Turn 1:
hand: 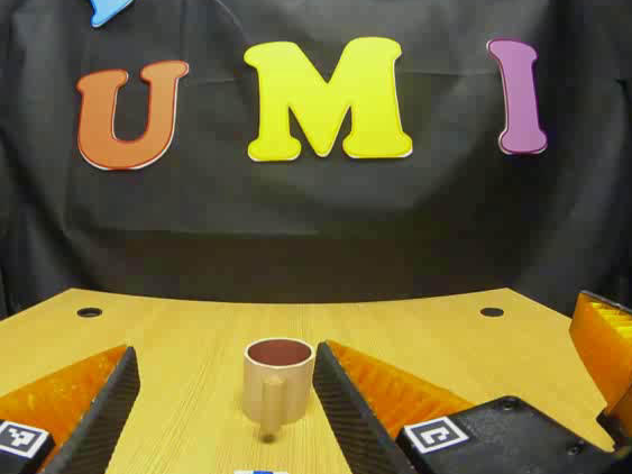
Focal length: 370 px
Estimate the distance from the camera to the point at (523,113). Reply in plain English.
In camera coordinates, the point at (523,113) has a depth of 0.668 m.

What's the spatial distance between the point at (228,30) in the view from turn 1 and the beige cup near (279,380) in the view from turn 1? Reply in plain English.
Taking depth into account, the point at (228,30) in the view from turn 1 and the beige cup near (279,380) in the view from turn 1 are 0.787 m apart.

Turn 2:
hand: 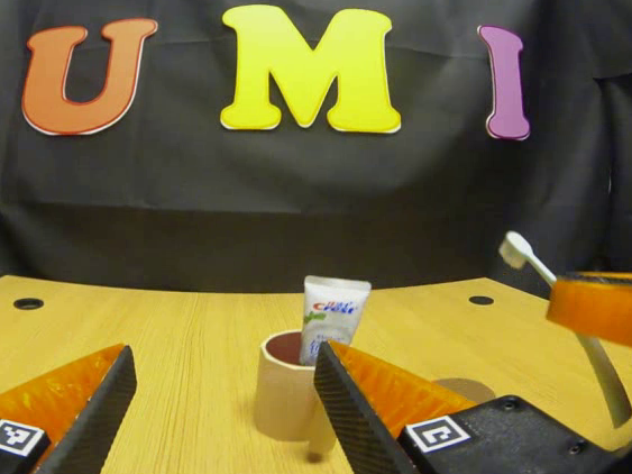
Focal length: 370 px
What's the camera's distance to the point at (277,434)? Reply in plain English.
The point at (277,434) lies at roughly 0.252 m from the camera.

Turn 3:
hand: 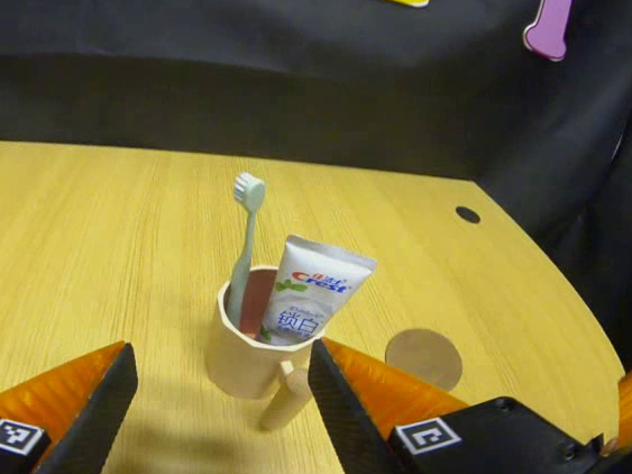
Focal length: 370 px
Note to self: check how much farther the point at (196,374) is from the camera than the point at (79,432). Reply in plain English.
Subtracting the depth of the point at (79,432) from that of the point at (196,374) gives 0.178 m.

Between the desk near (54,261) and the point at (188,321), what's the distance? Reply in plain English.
In the real scene, the desk near (54,261) and the point at (188,321) are separated by 0.150 m, point to point.

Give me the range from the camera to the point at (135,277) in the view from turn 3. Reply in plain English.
The point at (135,277) in the view from turn 3 sits 0.302 m from the camera.

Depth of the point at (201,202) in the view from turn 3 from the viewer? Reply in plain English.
In camera coordinates, the point at (201,202) in the view from turn 3 has a depth of 0.436 m.

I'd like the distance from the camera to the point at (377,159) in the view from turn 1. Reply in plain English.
Judging by eye, the point at (377,159) in the view from turn 1 is 0.706 m from the camera.

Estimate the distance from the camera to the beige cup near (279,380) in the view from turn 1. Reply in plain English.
Along the camera's viewing axis, the beige cup near (279,380) in the view from turn 1 is 0.285 m out.

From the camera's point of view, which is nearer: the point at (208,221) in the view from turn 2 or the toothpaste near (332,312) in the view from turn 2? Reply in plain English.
Weighing the point at (208,221) in the view from turn 2 against the toothpaste near (332,312) in the view from turn 2 for camera distance, the nearer is the toothpaste near (332,312) in the view from turn 2.

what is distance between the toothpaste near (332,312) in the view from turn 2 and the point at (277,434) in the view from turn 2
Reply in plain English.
A straight line from the toothpaste near (332,312) in the view from turn 2 to the point at (277,434) in the view from turn 2 would be 0.130 m long.

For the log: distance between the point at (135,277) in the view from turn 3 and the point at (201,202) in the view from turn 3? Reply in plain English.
The point at (135,277) in the view from turn 3 and the point at (201,202) in the view from turn 3 are 0.167 m apart.

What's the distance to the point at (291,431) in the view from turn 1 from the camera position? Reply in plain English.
The point at (291,431) in the view from turn 1 lies at roughly 0.314 m from the camera.

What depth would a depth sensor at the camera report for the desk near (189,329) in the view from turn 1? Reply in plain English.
The desk near (189,329) in the view from turn 1 sits 0.539 m from the camera.

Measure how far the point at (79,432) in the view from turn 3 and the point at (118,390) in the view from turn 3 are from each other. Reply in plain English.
Measured point to point, the point at (79,432) in the view from turn 3 and the point at (118,390) in the view from turn 3 are 0.039 m apart.

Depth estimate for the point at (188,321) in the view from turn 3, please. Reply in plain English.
The z-distance from the camera to the point at (188,321) in the view from turn 3 is 0.286 m.

